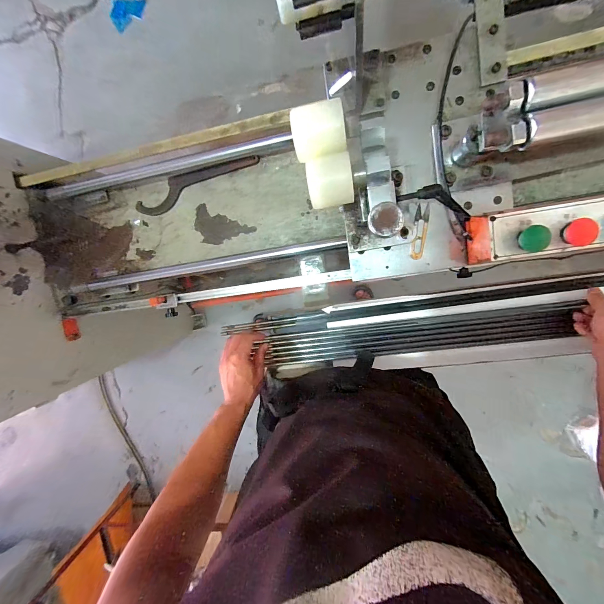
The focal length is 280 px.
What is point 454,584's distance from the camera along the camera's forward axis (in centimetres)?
17.3

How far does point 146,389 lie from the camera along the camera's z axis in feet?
5.170

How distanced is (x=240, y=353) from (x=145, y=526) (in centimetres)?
27.4

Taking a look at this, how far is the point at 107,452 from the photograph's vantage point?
75.67 inches

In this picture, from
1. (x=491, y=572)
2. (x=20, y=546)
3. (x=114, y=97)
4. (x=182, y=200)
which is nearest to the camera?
(x=491, y=572)

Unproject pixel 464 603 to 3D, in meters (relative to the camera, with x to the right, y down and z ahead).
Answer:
(0.093, 0.172, 0.162)

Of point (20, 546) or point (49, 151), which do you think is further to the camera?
point (20, 546)

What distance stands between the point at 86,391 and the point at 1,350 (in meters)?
1.400

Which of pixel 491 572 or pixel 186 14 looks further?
pixel 186 14

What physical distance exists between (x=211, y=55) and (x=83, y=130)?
0.749 m

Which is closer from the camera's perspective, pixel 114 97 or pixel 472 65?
pixel 472 65

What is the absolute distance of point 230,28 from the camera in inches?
54.57

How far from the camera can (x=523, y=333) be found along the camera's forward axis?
0.529 meters

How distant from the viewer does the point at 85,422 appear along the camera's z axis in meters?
1.850

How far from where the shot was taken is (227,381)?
52.0 cm

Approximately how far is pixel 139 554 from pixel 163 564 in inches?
1.36

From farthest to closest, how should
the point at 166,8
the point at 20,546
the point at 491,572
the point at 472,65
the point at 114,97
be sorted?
the point at 20,546 > the point at 114,97 > the point at 166,8 > the point at 472,65 > the point at 491,572

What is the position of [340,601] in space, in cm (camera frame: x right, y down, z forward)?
(2.3, 18.0, 17.1)

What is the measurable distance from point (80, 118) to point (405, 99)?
5.512ft

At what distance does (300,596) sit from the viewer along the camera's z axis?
0.555 feet

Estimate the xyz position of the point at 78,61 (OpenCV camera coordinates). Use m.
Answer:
(-1.041, -1.123, 1.327)

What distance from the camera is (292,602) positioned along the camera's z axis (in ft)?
0.542

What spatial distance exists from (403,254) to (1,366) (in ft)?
3.085
